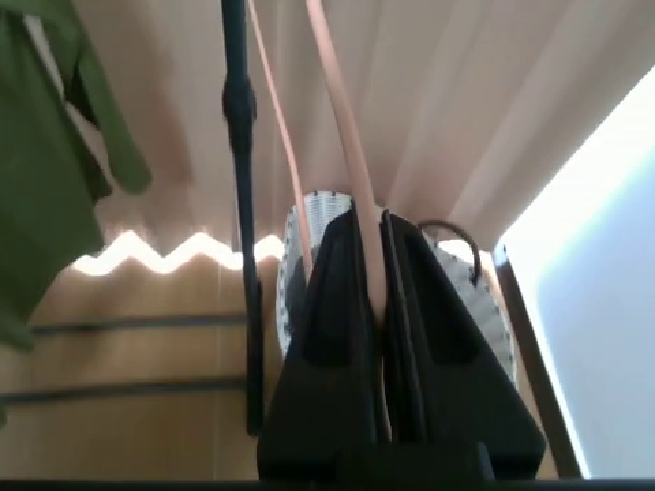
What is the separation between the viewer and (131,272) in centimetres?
109.9

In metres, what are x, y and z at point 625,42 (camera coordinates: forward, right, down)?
(0.730, 0.509, -0.346)

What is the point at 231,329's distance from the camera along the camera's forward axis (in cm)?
107.9

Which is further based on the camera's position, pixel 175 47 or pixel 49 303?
pixel 49 303

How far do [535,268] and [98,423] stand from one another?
108.3 centimetres

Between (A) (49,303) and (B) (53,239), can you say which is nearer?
(B) (53,239)

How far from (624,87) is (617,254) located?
0.320 meters

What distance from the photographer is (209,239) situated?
1130 millimetres

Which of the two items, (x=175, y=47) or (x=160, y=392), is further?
(x=160, y=392)

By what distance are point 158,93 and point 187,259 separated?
0.518 m

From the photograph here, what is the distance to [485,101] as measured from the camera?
85.3cm

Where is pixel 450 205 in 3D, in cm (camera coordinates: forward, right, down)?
(115.7, 32.7, -10.6)

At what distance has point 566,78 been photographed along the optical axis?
80.1cm

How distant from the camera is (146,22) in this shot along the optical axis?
59.6 centimetres

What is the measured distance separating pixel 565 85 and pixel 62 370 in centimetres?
119.9

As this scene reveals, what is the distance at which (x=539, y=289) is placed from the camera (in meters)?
1.087

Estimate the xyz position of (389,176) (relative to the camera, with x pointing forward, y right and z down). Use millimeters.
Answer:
(1026, 145, -161)

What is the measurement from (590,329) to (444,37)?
0.670m

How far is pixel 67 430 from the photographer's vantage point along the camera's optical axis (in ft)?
3.053

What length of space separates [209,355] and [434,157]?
27.38 inches

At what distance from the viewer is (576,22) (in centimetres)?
70.2
